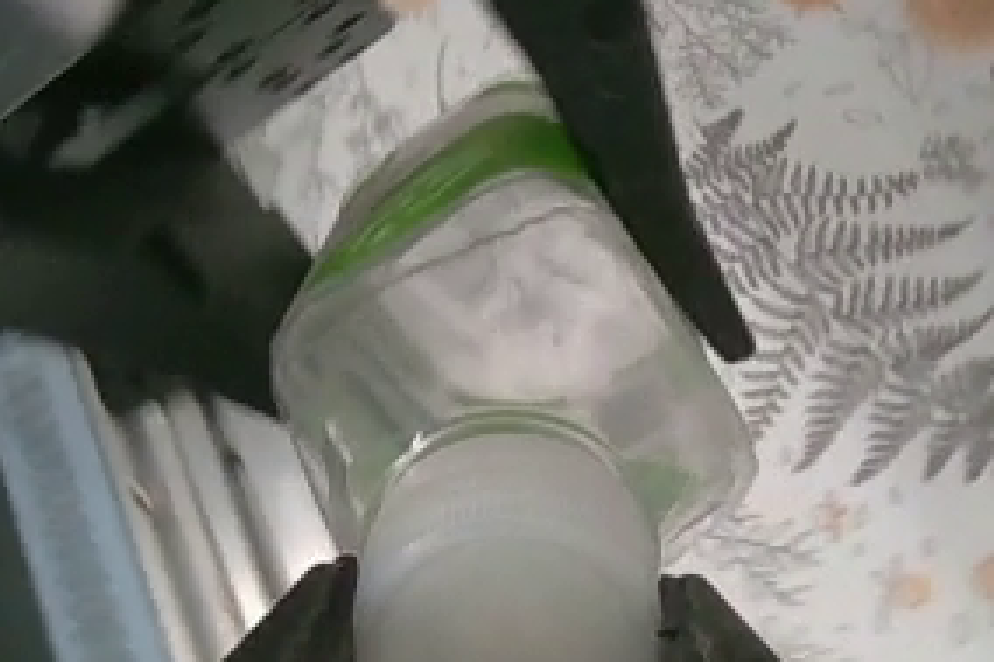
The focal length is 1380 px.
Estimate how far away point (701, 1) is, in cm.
48.2
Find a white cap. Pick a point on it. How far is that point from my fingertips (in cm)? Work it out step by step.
Where the fingertips would meet: pixel (515, 603), depth ~ 14.9 cm
White cap: pixel (502, 583), depth ~ 13.2 cm
Forward = object depth - fingertip depth = 13.2 - 14.9 = -1.7 cm
Right of the fingertips ~ -0.1 cm
Down from the fingertips ~ -0.4 cm
Straight-line distance = sqrt(forward**2 + right**2 + down**2) = sqrt((-1.7)**2 + (-0.1)**2 + (-0.4)**2) = 1.7 cm
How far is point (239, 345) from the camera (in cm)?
20.2
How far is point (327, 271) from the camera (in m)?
0.19
